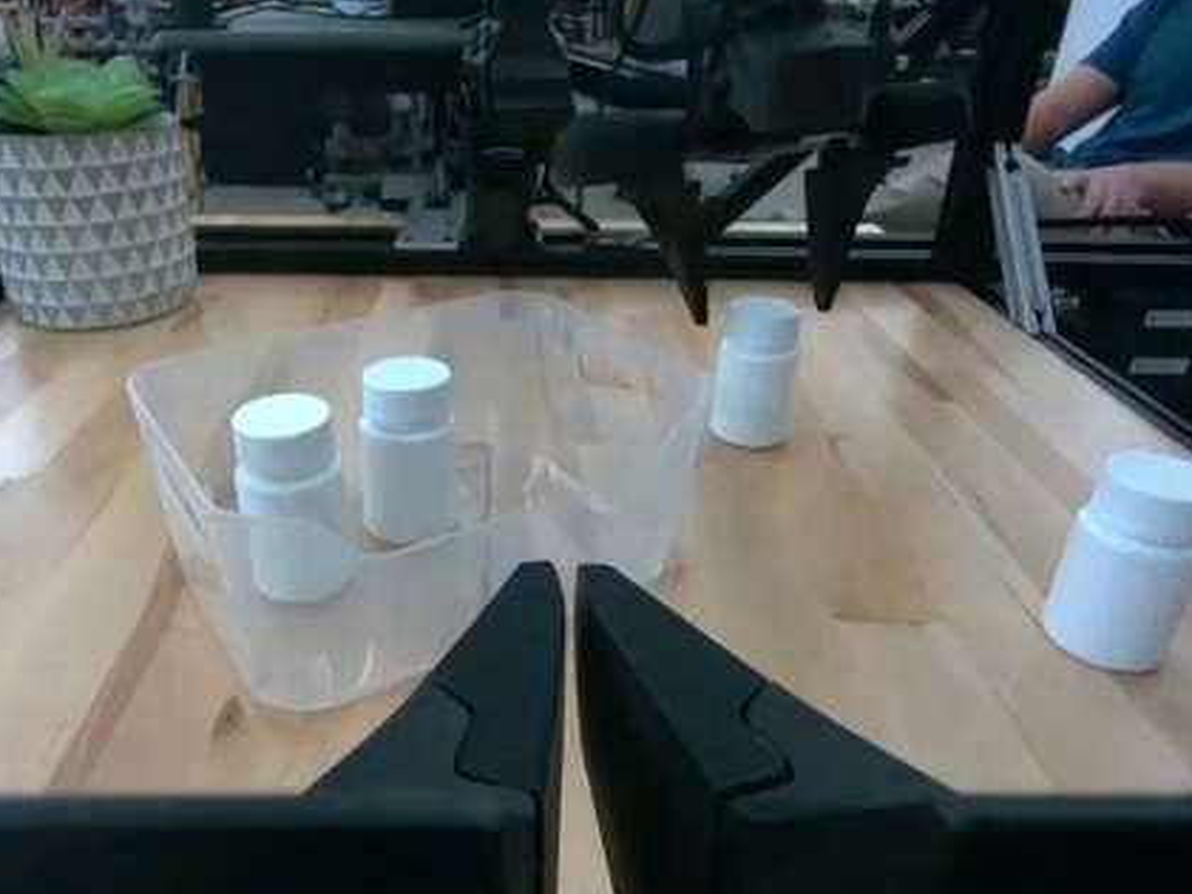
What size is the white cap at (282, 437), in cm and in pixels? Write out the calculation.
Real size ~ 3.2 cm
Endpoints: (237, 444), (330, 430)
Apparent size = sqrt((330 - 237)**2 + (444 - 430)**2) = 94 px
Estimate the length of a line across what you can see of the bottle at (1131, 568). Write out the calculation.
Real size ~ 7.8 cm
Endpoints: (1096, 666), (1172, 458)
Apparent size = sqrt((1172 - 1096)**2 + (666 - 458)**2) = 221 px
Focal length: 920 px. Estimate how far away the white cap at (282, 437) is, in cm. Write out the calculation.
Distance from the camera = focal length * real size / apparent size = 920 * 3.2 / 94 = 31.3 cm
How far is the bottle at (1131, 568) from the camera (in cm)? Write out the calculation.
Distance from the camera = focal length * real size / apparent size = 920 * 7.8 / 221 = 32.5 cm
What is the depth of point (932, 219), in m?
0.795
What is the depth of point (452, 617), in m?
0.320
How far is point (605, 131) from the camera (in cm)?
41.1
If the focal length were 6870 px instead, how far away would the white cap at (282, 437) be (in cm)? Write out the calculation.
Distance from the camera = focal length * real size / apparent size = 6870 * 3.2 / 94 = 233.9 cm
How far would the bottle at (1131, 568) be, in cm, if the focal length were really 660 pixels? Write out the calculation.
Distance from the camera = focal length * real size / apparent size = 660 * 7.8 / 221 = 23.3 cm
